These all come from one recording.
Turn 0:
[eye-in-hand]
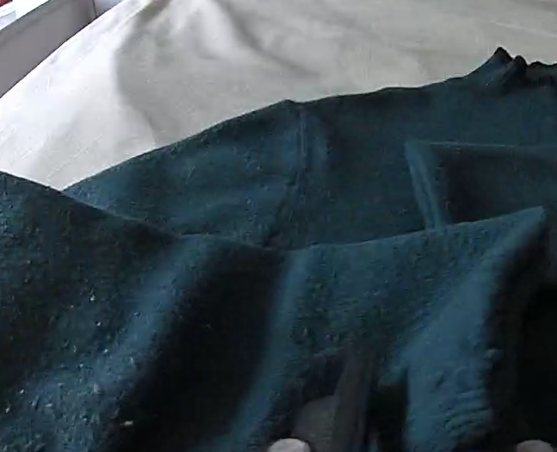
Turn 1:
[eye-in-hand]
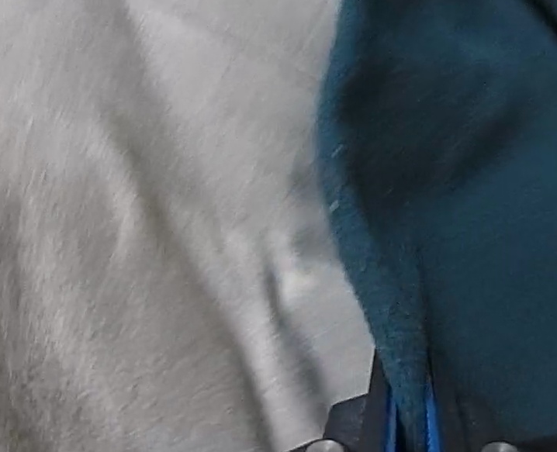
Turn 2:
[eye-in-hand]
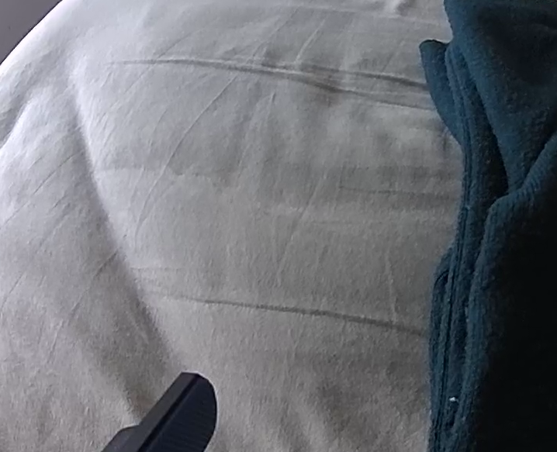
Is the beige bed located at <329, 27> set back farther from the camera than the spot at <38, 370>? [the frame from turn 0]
Yes
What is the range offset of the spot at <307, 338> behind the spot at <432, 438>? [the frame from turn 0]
About 4.9 cm
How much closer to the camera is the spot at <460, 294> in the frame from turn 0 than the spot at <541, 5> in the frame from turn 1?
18.8 cm
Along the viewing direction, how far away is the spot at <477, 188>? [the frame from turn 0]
About 18.4 cm
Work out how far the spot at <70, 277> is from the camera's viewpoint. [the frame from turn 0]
About 15.9 cm
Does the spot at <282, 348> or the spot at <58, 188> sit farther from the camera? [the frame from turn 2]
The spot at <58, 188>
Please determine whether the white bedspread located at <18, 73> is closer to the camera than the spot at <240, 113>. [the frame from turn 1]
Yes
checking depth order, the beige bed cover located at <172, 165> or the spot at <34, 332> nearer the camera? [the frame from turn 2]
The spot at <34, 332>
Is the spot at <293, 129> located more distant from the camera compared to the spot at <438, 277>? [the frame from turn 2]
Yes
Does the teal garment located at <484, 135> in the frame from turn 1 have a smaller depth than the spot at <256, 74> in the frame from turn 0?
Yes
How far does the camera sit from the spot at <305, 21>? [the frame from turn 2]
About 29.4 cm
